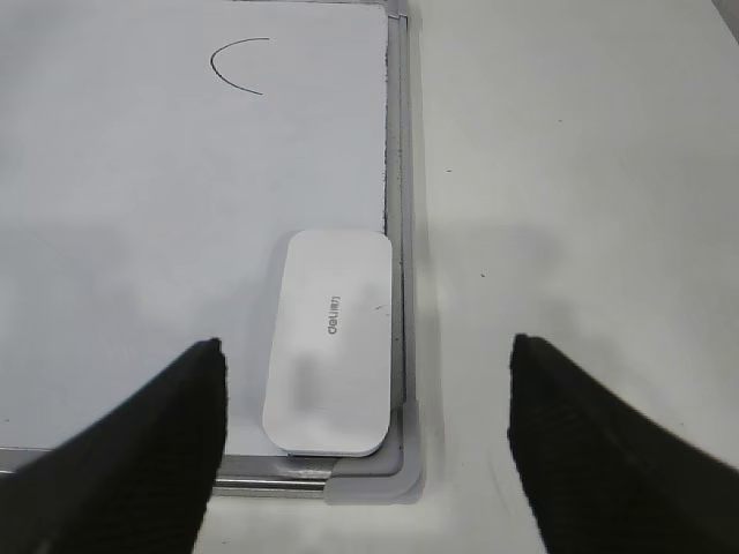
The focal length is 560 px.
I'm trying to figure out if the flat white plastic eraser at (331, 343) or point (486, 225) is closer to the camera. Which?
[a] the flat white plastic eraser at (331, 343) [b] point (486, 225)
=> a
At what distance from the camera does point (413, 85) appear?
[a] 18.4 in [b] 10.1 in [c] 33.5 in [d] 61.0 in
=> a
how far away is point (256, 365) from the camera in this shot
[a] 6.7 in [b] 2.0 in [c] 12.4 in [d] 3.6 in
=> c
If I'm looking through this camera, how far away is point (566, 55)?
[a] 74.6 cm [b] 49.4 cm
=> b
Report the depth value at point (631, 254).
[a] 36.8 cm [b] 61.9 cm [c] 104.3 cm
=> a
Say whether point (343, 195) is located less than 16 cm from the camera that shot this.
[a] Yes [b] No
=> b
